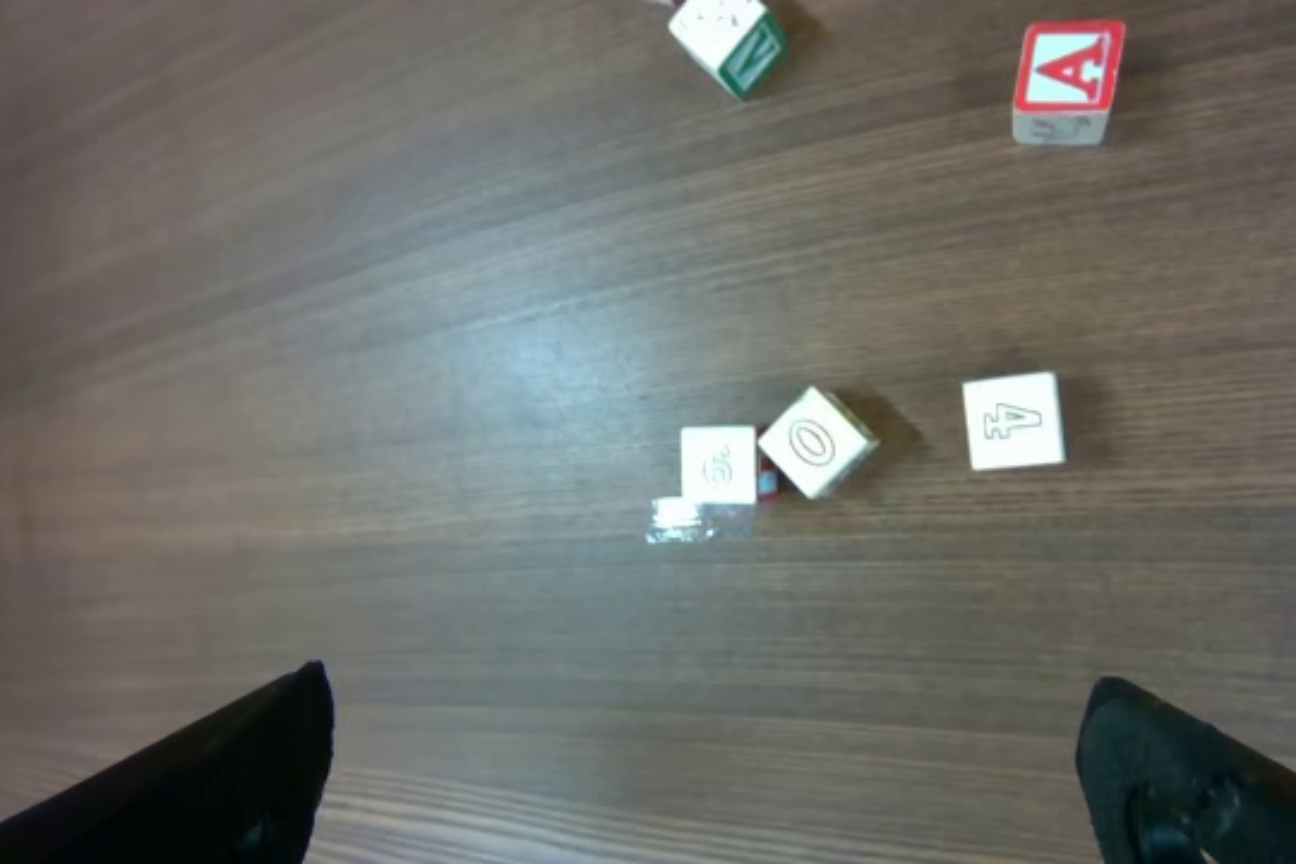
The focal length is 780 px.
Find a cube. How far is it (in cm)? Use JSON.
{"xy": [1074, 49], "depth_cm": 25.3}
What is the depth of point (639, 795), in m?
0.345
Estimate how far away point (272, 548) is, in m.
0.431
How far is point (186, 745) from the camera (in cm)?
7.2
